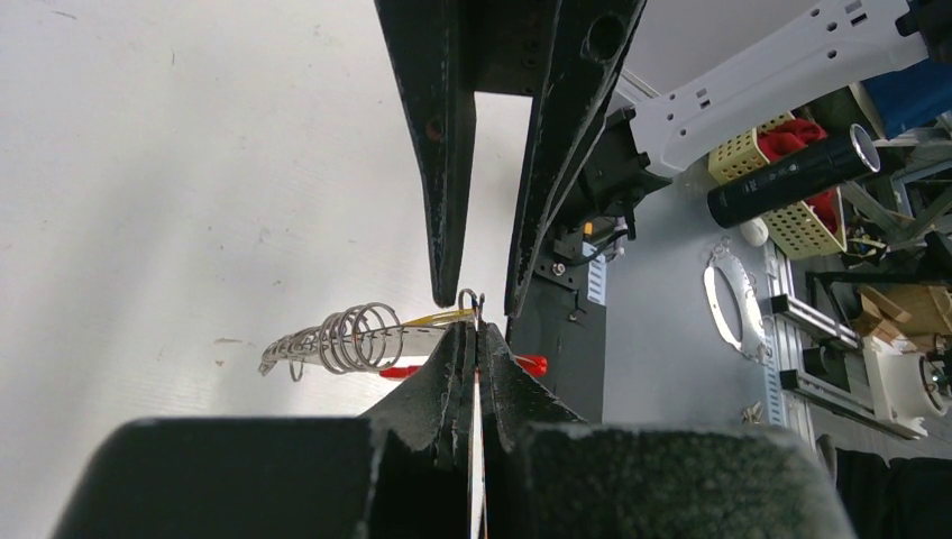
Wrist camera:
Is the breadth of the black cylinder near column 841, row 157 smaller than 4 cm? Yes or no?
no
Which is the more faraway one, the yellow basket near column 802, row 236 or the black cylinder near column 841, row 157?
yellow basket
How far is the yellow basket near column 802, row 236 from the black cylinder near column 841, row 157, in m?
0.249
